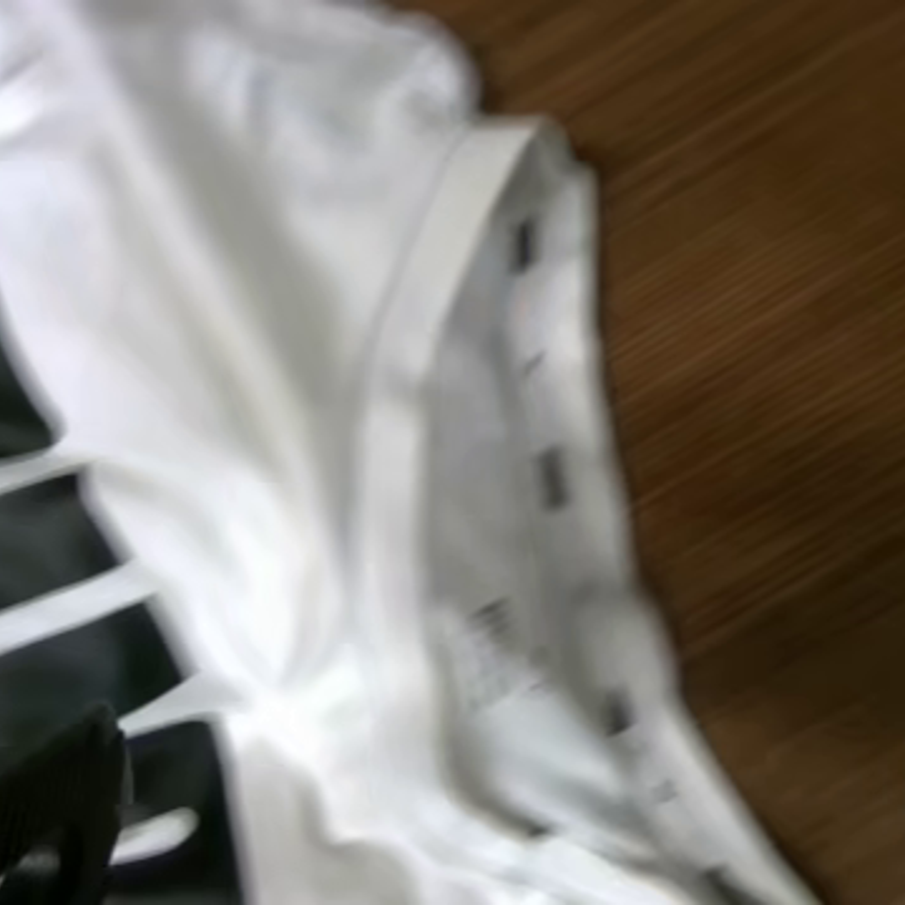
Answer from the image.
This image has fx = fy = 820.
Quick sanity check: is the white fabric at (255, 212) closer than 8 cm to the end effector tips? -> nope
